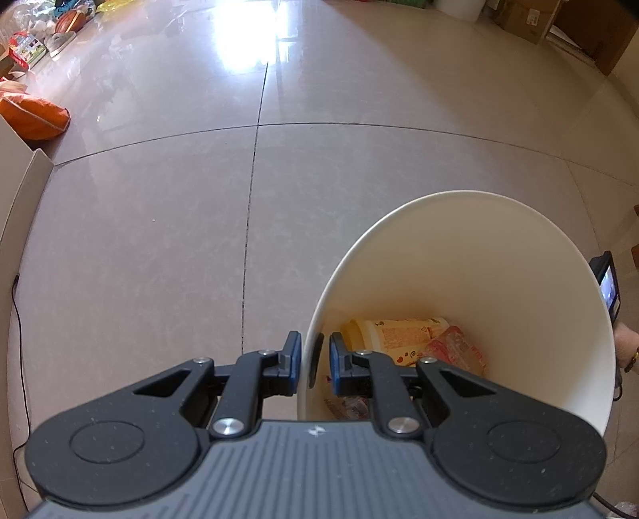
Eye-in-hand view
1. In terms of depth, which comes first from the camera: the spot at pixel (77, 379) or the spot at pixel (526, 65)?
The spot at pixel (77, 379).
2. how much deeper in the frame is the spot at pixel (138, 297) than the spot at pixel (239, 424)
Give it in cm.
Roughly 33.8 cm.
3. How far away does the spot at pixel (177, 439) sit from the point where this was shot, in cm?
Roughly 5.4 cm.
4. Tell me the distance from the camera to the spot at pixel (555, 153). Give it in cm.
Roughly 55.2 cm.
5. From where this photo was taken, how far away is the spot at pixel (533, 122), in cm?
Roughly 58.7 cm.
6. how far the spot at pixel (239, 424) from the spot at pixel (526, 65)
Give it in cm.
Roughly 135.2 cm.
